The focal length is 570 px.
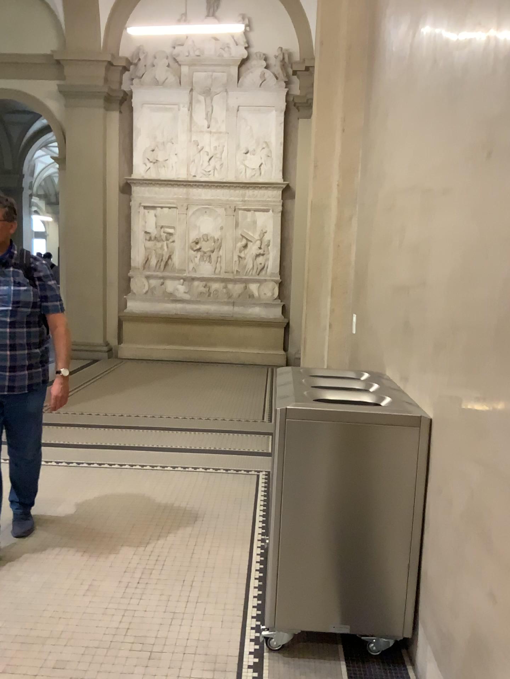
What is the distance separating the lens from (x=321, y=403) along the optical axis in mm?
2283

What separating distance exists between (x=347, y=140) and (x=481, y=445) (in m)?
3.33

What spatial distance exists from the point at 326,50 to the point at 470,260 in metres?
3.53

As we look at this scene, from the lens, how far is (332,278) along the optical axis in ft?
14.8

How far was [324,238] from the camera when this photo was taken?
15.1 feet

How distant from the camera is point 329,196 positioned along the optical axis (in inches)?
181

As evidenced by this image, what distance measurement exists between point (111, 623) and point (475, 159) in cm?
228

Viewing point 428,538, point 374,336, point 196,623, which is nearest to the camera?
point 428,538

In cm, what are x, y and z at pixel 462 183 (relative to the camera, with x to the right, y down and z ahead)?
(67, -50, 185)

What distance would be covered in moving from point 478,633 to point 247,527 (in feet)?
6.29

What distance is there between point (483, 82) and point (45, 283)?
85.8 inches

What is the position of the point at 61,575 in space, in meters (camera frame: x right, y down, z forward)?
(-0.95, 1.16, 2.76)

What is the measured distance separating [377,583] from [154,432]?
2.98 m

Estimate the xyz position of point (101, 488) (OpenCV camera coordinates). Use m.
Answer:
(-1.05, 1.02, 3.85)

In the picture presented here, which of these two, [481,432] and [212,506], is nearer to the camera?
[481,432]

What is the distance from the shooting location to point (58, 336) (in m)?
2.90

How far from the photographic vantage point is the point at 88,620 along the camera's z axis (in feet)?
7.95

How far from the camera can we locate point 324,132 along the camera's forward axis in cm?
470

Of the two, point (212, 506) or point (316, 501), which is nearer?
point (316, 501)

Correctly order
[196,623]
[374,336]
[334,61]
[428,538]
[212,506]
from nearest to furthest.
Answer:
[428,538]
[196,623]
[374,336]
[212,506]
[334,61]

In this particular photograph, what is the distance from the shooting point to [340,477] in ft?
7.06

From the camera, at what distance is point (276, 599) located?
2.21 m

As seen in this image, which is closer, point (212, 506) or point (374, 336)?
point (374, 336)
